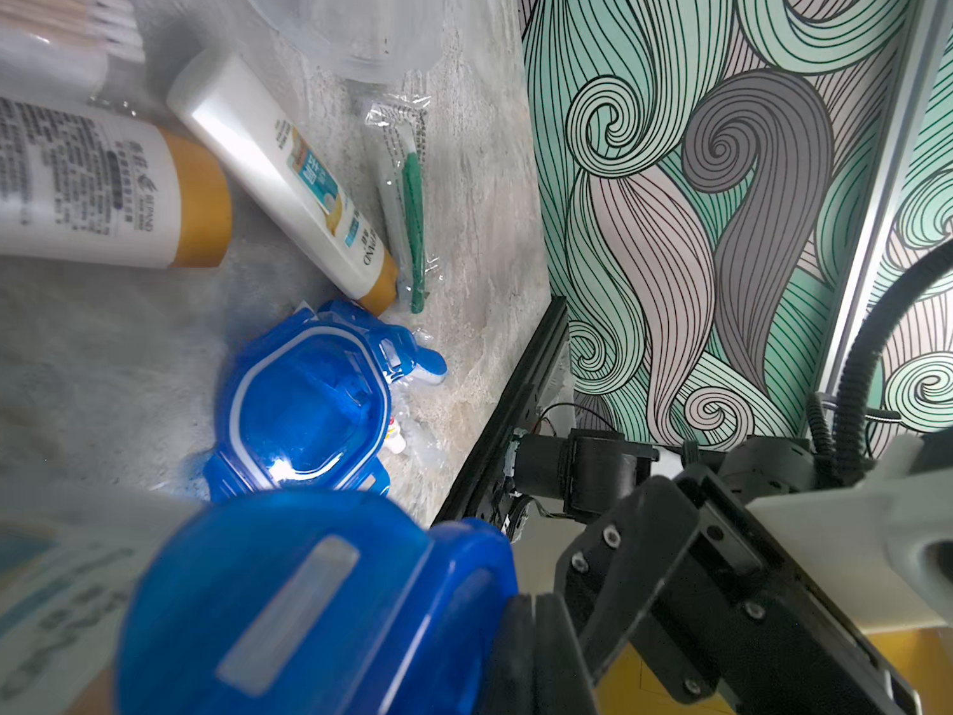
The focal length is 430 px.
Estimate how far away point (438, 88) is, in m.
0.313
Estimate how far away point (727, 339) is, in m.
0.675
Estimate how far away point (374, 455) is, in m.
0.237
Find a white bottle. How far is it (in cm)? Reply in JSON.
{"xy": [220, 99], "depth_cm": 14.9}
